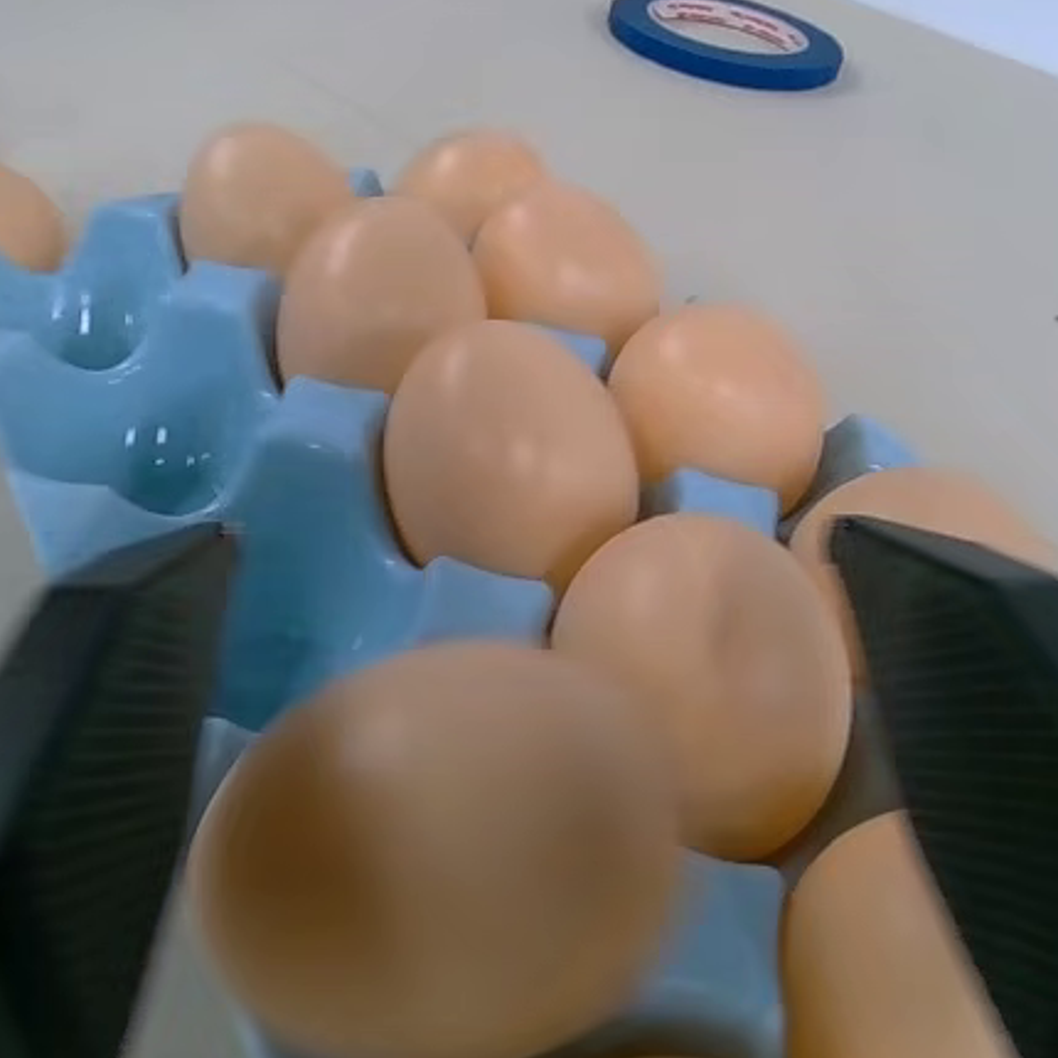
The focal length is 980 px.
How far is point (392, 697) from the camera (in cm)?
10.8
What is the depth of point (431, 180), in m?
0.223
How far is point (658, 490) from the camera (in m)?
0.165
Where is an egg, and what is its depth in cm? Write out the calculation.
Location: (510, 473)
Edges: (388, 427), (636, 475)
Span in pixels = sqrt((636 - 388)^2 + (475 - 427)^2) = 253 px
True span ≈ 4.0 cm
Distance from the camera = focal length * true span / span in pixels = 980 * 4.0 / 253 = 15.5 cm
